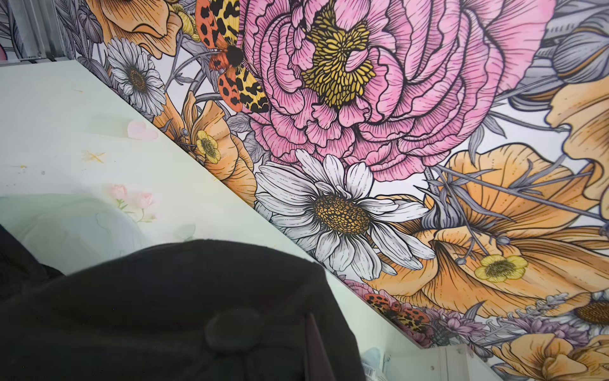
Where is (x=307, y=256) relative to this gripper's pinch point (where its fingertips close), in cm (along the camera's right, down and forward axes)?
(1.8, 6.6, 37.3)

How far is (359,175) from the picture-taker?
333 millimetres

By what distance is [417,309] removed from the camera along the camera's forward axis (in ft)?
1.497

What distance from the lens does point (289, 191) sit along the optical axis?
40.2 centimetres

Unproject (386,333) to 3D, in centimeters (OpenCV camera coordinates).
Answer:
(19.1, 27.5, 46.6)

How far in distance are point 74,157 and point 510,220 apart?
0.639m

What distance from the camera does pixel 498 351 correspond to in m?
0.440

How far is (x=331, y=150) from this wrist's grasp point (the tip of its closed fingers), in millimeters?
265

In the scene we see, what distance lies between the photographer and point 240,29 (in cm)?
27.4

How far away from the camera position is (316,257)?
0.487 metres

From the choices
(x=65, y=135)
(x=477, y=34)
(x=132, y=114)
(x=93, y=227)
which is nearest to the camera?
(x=477, y=34)

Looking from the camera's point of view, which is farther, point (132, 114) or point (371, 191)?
point (132, 114)

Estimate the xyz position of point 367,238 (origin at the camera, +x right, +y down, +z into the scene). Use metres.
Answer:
(0.128, 0.068, 0.398)

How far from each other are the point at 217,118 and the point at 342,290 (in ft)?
1.322

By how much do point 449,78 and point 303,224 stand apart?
1.013ft

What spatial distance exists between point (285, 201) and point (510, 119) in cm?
33.1

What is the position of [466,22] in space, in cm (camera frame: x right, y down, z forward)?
(16.2, -15.9, 20.6)

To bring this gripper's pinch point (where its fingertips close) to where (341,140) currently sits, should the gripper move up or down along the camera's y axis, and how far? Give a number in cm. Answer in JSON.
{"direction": "up", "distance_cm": 13.0}

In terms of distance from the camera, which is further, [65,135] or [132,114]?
[132,114]

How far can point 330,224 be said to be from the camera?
41.2 centimetres

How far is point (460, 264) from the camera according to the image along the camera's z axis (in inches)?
14.12

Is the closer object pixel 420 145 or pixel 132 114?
pixel 420 145

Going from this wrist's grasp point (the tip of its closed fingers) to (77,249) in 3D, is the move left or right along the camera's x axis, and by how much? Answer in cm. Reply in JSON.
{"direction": "left", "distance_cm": 28.2}

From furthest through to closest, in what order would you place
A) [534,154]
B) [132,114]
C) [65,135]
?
[132,114] → [65,135] → [534,154]

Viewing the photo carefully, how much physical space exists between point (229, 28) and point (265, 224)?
0.309m

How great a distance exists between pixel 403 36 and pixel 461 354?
0.406 meters

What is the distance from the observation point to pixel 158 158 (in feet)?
1.290
